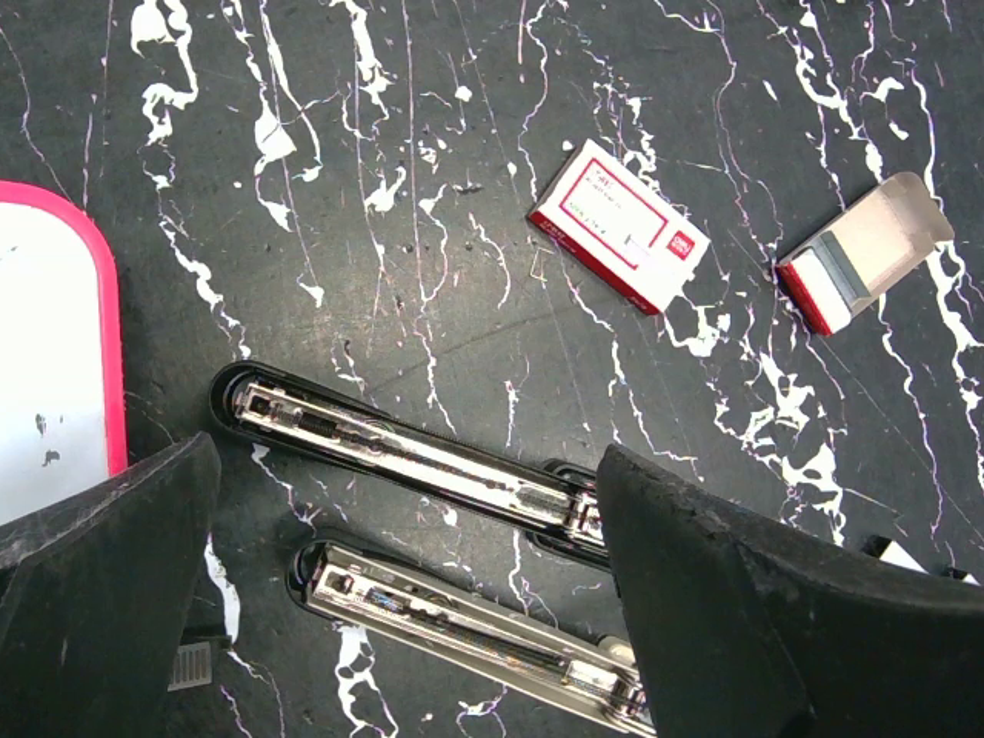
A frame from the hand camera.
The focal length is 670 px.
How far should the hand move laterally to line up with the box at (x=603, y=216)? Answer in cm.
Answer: 8.0 cm right
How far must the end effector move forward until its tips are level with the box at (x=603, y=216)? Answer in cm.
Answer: 14.1 cm
